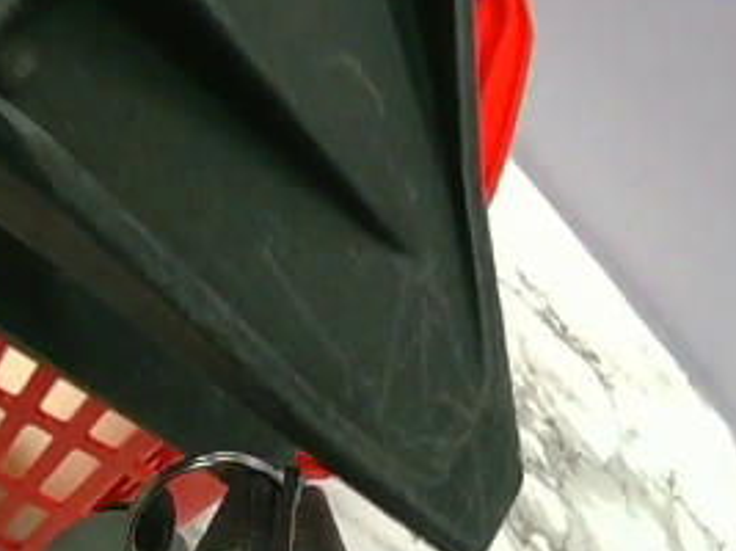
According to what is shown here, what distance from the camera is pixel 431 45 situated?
0.12 metres

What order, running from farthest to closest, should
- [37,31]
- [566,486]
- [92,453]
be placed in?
[566,486] → [92,453] → [37,31]

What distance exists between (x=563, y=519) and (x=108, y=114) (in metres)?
0.55

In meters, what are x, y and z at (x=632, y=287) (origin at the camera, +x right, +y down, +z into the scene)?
(0.184, 0.010, 0.764)

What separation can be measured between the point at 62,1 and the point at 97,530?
0.08 meters

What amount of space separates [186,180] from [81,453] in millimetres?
220

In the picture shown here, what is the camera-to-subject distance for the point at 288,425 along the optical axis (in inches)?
4.39

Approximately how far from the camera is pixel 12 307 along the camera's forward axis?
0.554ft

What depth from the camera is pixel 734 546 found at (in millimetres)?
666

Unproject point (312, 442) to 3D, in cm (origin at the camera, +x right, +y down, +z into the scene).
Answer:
(-0.6, 1.7, 11.2)

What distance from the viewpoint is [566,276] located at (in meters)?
0.74

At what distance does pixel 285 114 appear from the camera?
0.11 metres

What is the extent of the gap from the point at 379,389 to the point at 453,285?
0.01 m

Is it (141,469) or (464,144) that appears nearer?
(464,144)

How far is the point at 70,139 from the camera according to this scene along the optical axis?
0.10 meters

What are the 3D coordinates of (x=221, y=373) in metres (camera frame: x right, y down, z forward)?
(-0.015, 0.010, 0.108)

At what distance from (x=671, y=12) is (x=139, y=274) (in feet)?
2.14

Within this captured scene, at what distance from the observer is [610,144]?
0.74 m

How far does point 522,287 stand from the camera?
0.71m

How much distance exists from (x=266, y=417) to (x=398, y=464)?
16 mm

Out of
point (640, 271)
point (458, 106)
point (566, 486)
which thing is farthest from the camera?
point (640, 271)

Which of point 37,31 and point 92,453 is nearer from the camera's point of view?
point 37,31
